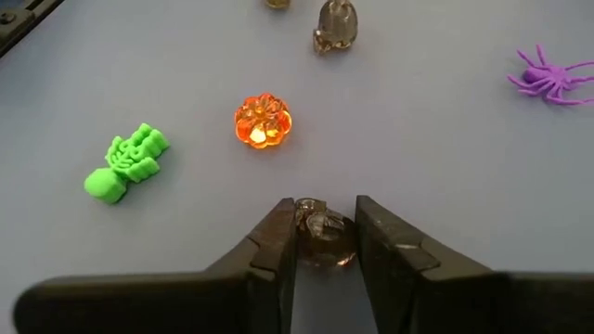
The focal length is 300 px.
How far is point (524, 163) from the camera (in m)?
0.12
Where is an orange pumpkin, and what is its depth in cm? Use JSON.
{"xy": [263, 121], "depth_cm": 12.3}
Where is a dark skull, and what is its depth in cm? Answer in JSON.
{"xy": [335, 24], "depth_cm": 13.6}
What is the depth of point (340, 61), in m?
0.14
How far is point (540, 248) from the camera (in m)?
0.10
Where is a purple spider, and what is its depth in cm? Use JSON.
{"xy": [551, 76], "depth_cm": 12.7}
